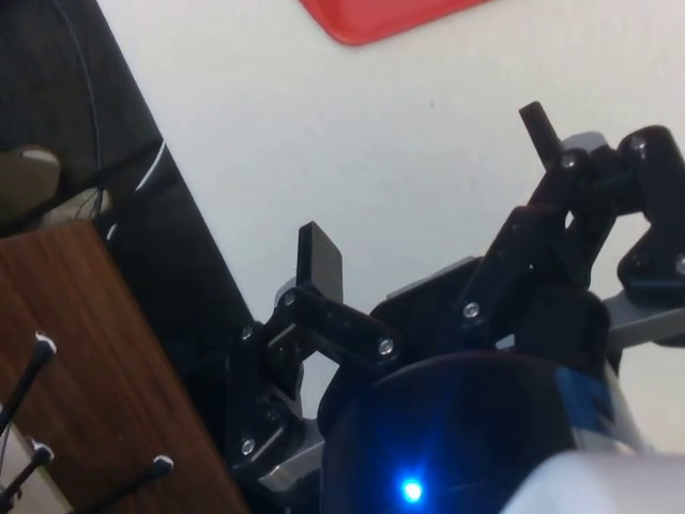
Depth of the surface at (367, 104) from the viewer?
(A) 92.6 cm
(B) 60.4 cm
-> B
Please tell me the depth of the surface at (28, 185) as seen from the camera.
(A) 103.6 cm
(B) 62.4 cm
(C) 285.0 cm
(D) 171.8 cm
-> D
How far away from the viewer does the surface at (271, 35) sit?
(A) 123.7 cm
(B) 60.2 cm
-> B
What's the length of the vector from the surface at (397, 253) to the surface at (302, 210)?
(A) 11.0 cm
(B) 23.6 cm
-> A
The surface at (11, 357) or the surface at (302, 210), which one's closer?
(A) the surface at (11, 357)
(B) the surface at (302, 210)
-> B
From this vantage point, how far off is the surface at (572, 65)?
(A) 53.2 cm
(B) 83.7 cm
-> A
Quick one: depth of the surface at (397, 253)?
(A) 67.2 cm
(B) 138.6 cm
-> A
